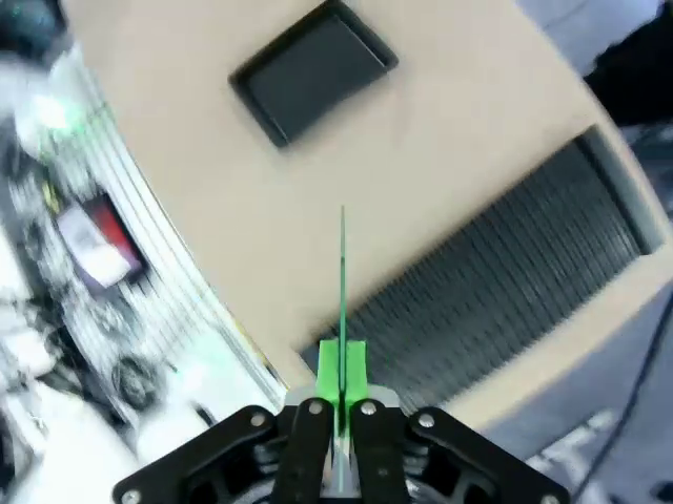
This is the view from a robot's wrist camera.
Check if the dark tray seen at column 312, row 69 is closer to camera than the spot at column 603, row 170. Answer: No.
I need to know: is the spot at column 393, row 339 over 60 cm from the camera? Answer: No.
